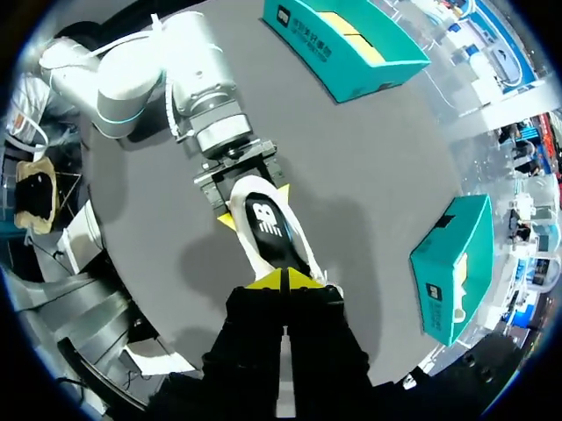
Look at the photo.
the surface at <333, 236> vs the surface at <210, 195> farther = The surface at <333, 236>.
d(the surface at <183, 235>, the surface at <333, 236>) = 28.1 centimeters.
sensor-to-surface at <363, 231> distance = 35.6 centimeters.
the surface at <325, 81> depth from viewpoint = 34.6 centimeters.
